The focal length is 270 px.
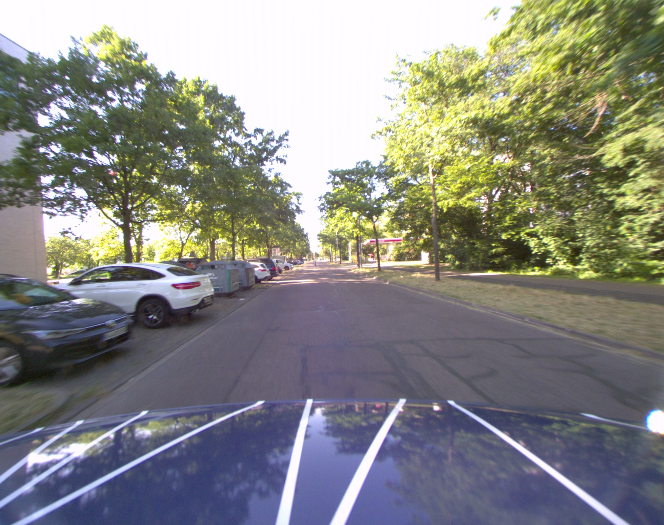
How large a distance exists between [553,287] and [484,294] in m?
2.96

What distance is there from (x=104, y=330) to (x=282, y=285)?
14333 mm

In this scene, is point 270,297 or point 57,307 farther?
point 270,297

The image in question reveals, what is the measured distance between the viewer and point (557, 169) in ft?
44.3

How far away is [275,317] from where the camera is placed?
26.2 ft

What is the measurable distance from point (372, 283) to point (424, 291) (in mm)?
4299

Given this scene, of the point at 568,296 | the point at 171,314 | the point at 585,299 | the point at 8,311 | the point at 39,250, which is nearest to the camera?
the point at 8,311

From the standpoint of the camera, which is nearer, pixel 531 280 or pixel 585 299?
pixel 585 299

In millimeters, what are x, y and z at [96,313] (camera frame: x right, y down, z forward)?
(-4170, 903, 4528)

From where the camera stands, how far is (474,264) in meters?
21.6

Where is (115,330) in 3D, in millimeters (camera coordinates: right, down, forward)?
(-3661, 1139, 4338)

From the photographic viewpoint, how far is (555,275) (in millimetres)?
13967

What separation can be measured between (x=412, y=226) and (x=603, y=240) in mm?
25538

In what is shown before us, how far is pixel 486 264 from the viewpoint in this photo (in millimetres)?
19950

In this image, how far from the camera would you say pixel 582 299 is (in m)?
8.03

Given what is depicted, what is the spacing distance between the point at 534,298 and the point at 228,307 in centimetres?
981

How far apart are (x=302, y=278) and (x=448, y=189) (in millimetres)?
12495

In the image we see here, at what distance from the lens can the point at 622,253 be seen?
46.1ft

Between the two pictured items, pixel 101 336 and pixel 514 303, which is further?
pixel 514 303

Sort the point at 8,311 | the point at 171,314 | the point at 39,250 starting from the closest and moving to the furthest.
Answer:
the point at 8,311, the point at 171,314, the point at 39,250

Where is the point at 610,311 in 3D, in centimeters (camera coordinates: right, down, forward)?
(613, 108, 665)

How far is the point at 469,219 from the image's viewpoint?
2072cm

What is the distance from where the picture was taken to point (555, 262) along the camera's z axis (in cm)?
2010
